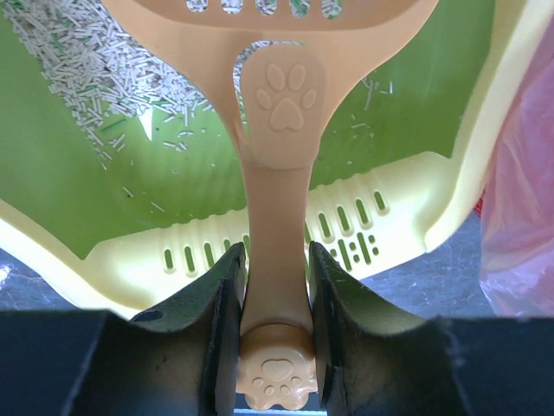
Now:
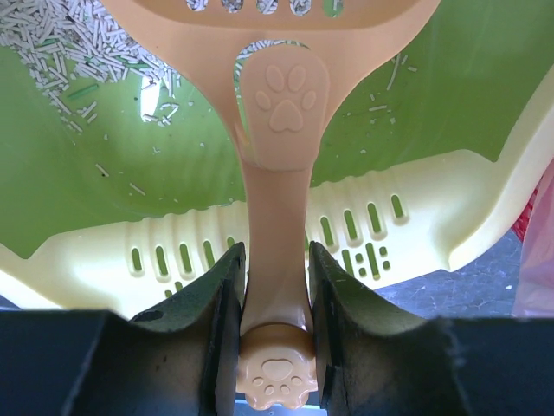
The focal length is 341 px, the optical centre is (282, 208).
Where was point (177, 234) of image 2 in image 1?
[201, 235]
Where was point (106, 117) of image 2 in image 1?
[132, 146]
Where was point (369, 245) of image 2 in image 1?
[359, 234]
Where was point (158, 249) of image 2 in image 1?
[187, 248]
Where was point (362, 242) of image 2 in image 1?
[353, 232]
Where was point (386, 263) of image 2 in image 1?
[375, 249]
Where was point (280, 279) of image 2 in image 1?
moved
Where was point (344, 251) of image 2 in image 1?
[339, 241]
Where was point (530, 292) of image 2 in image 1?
[489, 260]
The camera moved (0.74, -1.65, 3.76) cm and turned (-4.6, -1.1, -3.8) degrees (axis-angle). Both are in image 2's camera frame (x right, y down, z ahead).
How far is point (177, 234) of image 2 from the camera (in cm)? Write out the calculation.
Match in image 1: (201, 235)
Lens distortion: small
With the camera's turn undone = (201, 235) rotated by (4.6, 1.1, 3.8) degrees = (207, 202)
Parallax in y = 202 - 234 = -32 px
Pixels from centre = 202 - 208 = -6 px
Depth = (focal length * move down - pixels from centre * move ahead) / parallax = (341 * (-1.65) - (-6) * 3.76) / (-32) = (-562.65 - (-22.56)) / (-32) = -540.09 / (-32) = 16.9 cm
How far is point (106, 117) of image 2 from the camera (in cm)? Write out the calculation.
Match in image 1: (132, 146)
Lens distortion: small
With the camera's turn undone = (132, 146) rotated by (4.6, 1.1, 3.8) degrees = (142, 108)
Parallax in x = 142 - 106 = 36 px
Pixels from centre = 142 - 282 = -140 px
Depth = (focal length * move right - pixels from centre * move ahead) / parallax = (341 * 0.74 - (-140) * 3.76) / 36 = (252.34 - (-526.4)) / 36 = 778.74 / 36 = 21.6 cm
